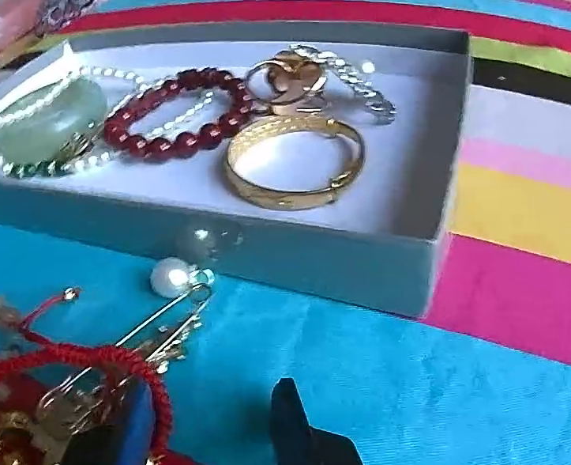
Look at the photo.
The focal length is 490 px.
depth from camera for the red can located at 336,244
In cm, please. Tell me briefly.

I can't spot any red can.

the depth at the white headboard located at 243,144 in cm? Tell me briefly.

The camera can't see the white headboard from here.

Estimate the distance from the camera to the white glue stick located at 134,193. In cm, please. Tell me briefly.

There isn't a white glue stick in this view.

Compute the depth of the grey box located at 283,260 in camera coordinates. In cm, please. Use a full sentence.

The camera is separated from the grey box located at 283,260 by 14.8 centimeters.

